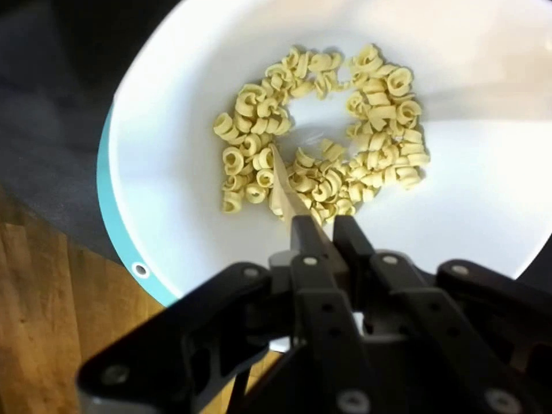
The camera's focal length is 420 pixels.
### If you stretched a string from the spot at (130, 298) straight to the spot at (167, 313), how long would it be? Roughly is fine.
approx 173 cm

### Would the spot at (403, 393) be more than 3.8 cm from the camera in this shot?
yes

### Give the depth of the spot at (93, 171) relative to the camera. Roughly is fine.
About 49 cm from the camera.

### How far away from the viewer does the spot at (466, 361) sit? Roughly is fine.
Approximately 8 cm.

